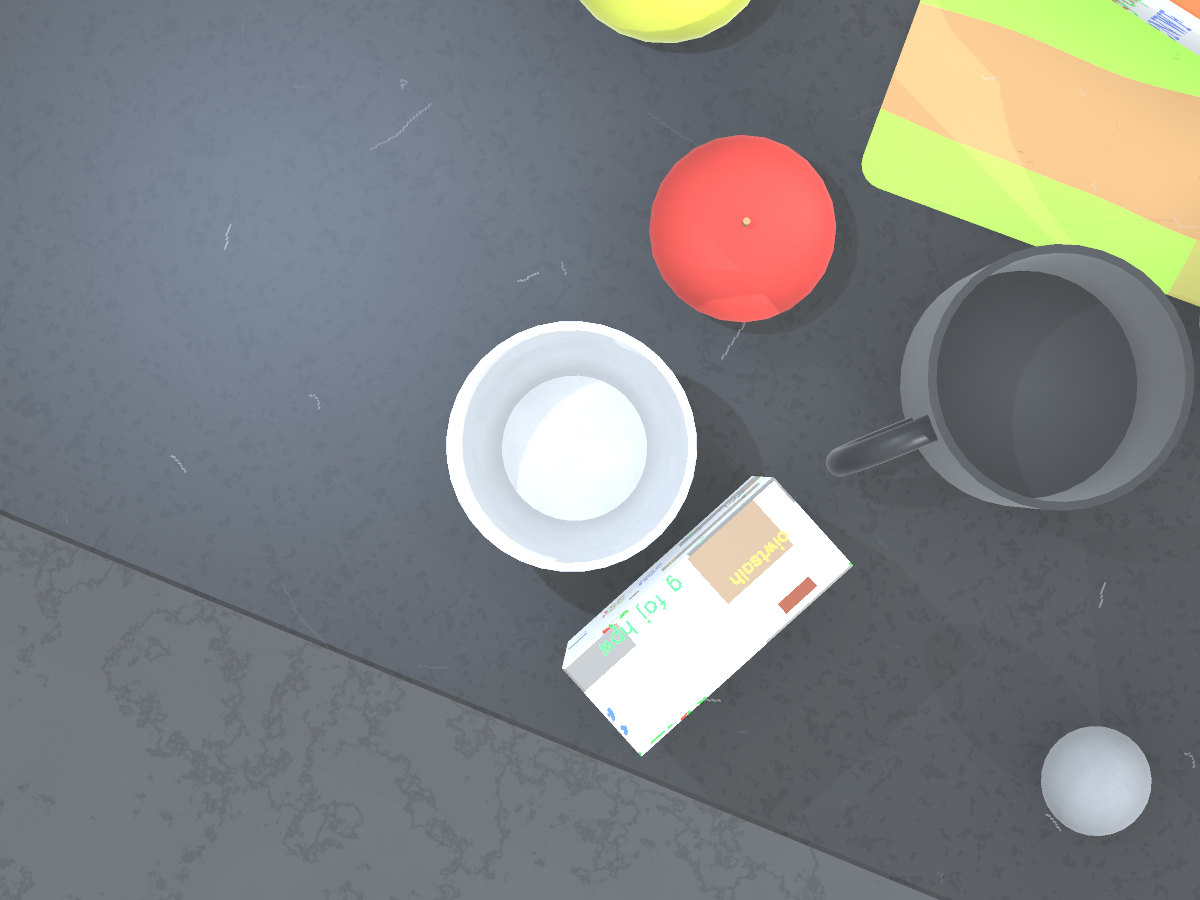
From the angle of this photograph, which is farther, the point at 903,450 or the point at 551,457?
the point at 551,457

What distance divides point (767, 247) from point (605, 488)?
118 millimetres

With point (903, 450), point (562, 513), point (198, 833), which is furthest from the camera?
point (198, 833)

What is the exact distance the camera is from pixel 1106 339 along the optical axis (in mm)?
1312

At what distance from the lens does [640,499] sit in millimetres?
1281

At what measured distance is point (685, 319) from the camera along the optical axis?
131.6 centimetres

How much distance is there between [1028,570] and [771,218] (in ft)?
0.56

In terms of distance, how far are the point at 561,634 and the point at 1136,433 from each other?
8.79 inches

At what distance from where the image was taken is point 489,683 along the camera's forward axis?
1.32 metres

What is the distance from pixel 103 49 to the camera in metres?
1.32

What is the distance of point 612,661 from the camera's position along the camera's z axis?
1141mm

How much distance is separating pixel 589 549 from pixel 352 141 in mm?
192

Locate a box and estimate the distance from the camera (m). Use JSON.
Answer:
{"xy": [702, 611], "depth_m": 1.141}

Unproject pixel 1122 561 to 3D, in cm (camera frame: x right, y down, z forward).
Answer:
(19.4, 4.1, 131.5)

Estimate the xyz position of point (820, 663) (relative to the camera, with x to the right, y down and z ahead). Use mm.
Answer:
(82, 79, 1315)

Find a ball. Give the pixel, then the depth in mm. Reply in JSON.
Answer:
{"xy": [1096, 781], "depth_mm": 1275}

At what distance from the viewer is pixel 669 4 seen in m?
1.25

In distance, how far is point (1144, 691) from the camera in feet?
4.31

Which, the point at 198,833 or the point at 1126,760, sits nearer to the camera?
the point at 1126,760
